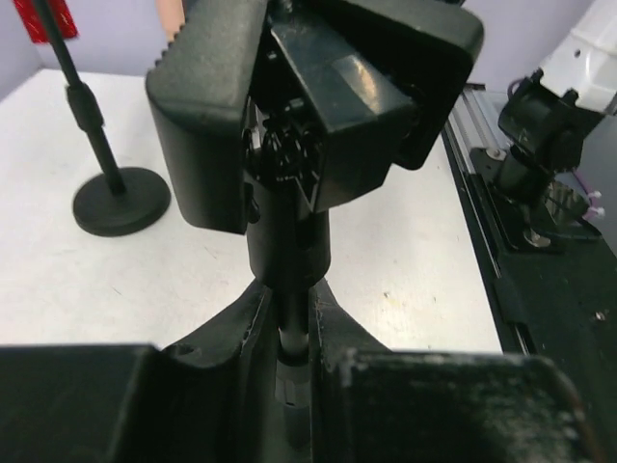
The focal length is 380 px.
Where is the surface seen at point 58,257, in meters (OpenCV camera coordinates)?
(-0.263, 0.022, 0.398)

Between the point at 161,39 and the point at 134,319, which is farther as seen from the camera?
the point at 161,39

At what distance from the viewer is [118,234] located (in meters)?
0.42

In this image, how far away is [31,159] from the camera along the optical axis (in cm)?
50.2

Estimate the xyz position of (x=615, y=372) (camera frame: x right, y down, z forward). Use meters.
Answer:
(0.281, 0.124, 0.341)

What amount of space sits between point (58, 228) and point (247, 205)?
17.18 inches

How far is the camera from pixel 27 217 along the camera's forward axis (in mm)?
433

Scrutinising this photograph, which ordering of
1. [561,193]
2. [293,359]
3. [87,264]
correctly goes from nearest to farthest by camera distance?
[293,359] → [87,264] → [561,193]

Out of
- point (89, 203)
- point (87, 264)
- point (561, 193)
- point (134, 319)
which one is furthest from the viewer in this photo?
point (561, 193)

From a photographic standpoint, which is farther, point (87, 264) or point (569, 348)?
point (87, 264)

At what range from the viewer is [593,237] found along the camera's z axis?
452 millimetres

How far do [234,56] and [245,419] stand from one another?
0.216 ft

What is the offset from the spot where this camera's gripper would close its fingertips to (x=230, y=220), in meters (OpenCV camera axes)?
(-0.011, -0.020, -0.069)

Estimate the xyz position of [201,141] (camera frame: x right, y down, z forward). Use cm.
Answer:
(-1.7, -1.6, 6.3)

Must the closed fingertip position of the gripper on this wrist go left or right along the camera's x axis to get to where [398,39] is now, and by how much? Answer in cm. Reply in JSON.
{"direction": "right", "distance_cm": 2.3}

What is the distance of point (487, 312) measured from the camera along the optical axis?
0.38 meters

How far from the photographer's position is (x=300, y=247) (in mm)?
101

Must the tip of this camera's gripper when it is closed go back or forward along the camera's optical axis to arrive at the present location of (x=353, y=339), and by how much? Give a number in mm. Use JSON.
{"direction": "back", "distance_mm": 68}

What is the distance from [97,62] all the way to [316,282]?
2.594 ft

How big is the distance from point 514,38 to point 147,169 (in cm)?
63.7

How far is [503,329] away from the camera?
0.37 m

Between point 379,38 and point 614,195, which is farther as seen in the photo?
point 614,195

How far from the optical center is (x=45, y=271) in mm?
385

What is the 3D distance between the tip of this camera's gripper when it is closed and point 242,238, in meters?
0.29

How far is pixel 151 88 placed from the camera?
0.06 m

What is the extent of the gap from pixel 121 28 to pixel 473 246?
0.68 meters
